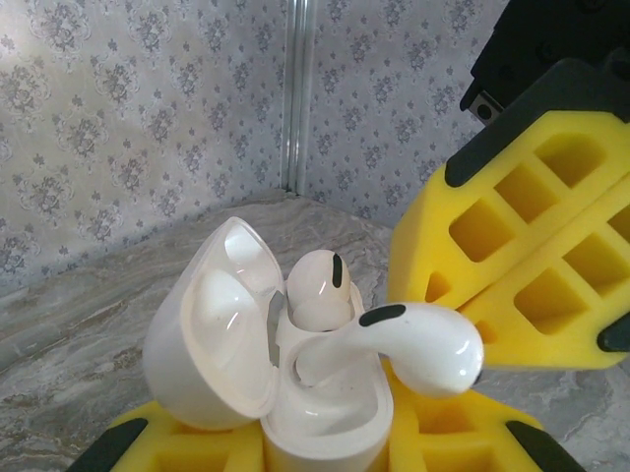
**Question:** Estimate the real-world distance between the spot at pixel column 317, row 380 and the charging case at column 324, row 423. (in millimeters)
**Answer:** Somewhere around 8 mm.

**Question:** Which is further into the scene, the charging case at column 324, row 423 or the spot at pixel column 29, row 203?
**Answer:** The spot at pixel column 29, row 203.

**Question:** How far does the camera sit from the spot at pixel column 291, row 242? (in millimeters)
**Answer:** 636 mm or so.

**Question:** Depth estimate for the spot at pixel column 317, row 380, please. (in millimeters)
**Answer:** The spot at pixel column 317, row 380 sits about 66 mm away.

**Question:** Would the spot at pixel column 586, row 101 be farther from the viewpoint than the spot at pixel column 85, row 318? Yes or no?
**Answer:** No.

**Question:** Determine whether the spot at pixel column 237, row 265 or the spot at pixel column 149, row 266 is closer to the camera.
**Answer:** The spot at pixel column 237, row 265 is closer.

